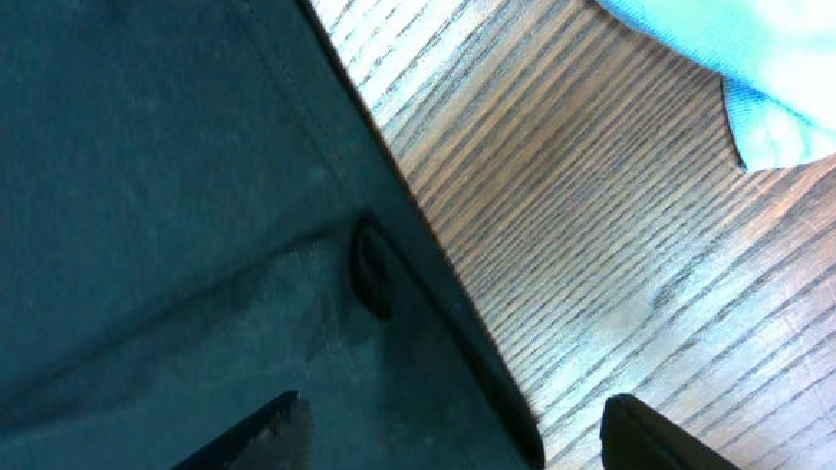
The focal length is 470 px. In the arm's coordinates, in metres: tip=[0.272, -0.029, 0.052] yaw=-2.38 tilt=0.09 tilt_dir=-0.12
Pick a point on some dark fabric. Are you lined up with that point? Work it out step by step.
Dark fabric: at (198, 178)
Spot straight below the gripper: (467, 287)
Offset right in the picture ≈ -0.086 m
Offset up in the picture ≈ 0.034 m
Picture right, in the arm's axes = (cos(yaw), sin(yaw)) = (cos(-2.38), sin(-2.38)) = (-0.724, -0.690)
Picture up, in the arm's axes = (-sin(yaw), cos(yaw)) = (0.690, -0.724)
Move = offset right × picture right + offset up × picture up = -0.086 × (-0.724, -0.690) + 0.034 × (0.690, -0.724) = (0.086, 0.035) m
Target = tip + move = (0.272, -0.029) + (0.086, 0.035) = (0.358, 0.006) m
Length of the move = √(0.086² + 0.035²) = 0.093 m
Lined up (within 0.02 m)? 0.093 ≥ 0.02, so no
